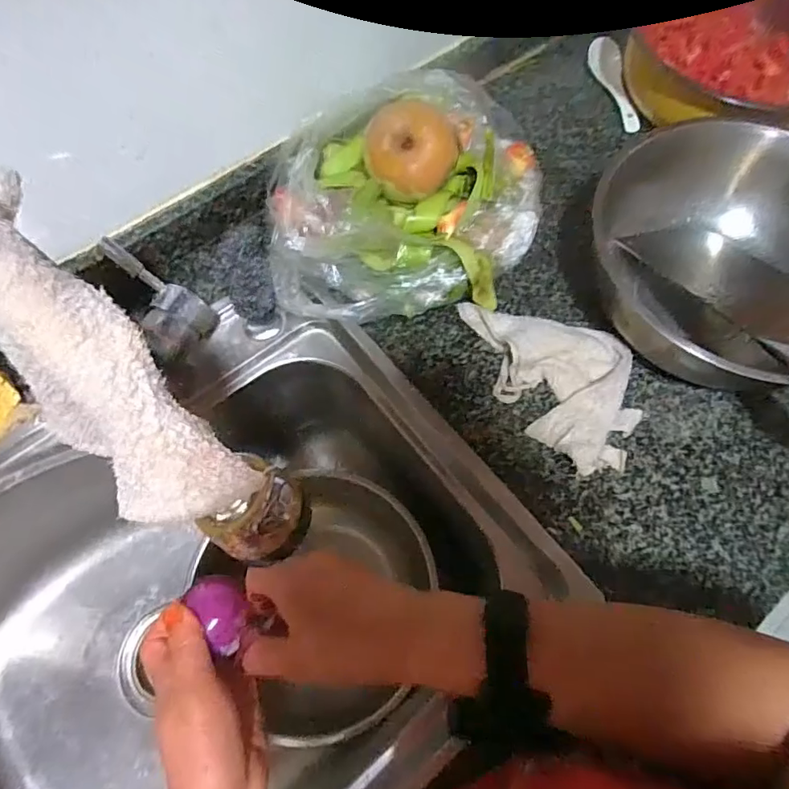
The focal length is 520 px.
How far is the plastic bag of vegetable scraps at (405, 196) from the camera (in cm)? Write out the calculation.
Opposite edges: (268, 196), (540, 196)
Actual size parallel to the image plane: about 24.6 cm
Size in the image = 540 - 268 = 272 px
Distance = focal length * actual size / size in the image = 520 * 24.6 / 272 = 47.0 cm
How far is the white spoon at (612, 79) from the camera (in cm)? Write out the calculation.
Opposite edges: (600, 36), (627, 133)
Actual size parallel to the image plane: about 11.4 cm
Size in the image = sqrt((627 - 600)^2 + (133 - 36)^2) = 101 px
Distance = focal length * actual size / size in the image = 520 * 11.4 / 101 = 58.7 cm
